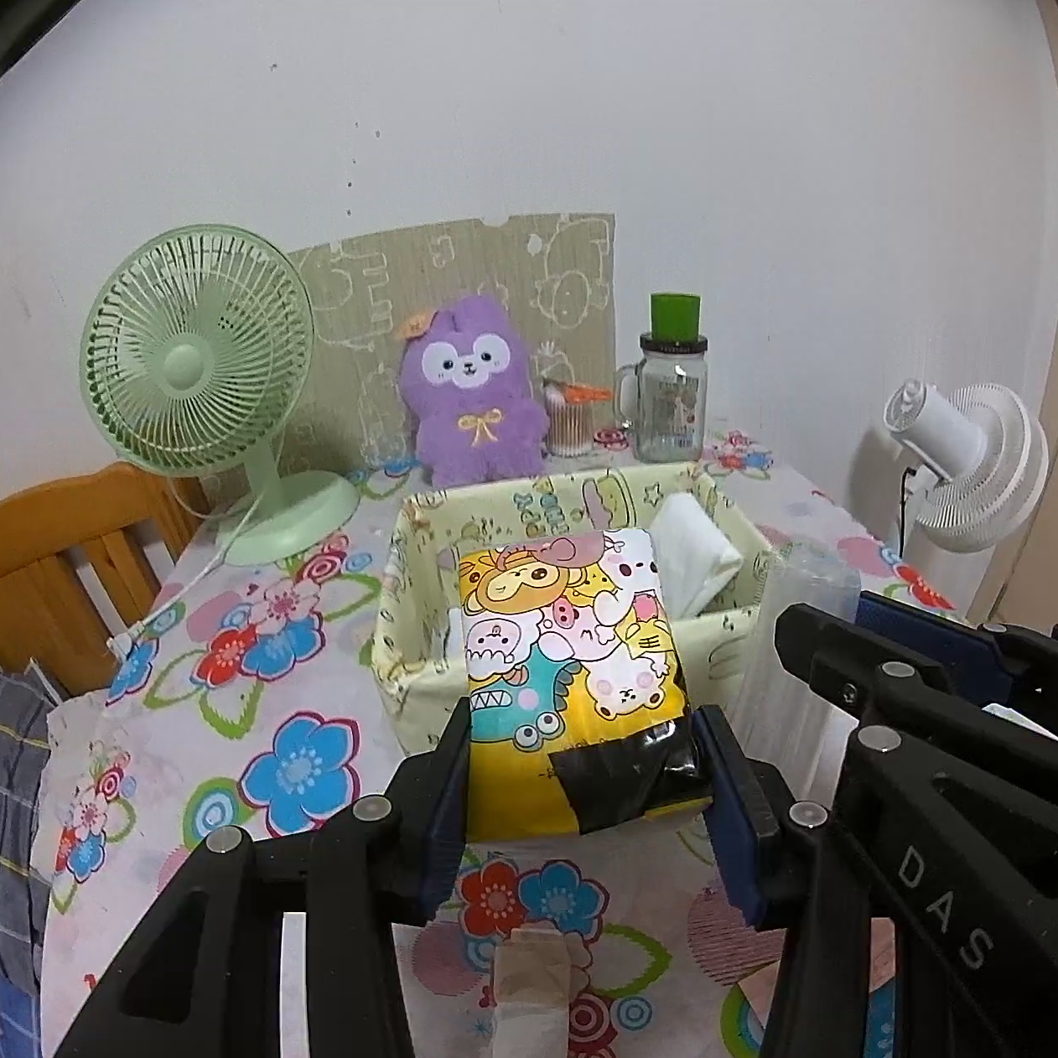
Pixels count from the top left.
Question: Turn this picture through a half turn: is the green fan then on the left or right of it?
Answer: Right.

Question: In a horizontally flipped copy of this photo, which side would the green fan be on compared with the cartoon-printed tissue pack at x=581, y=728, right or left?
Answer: Right.

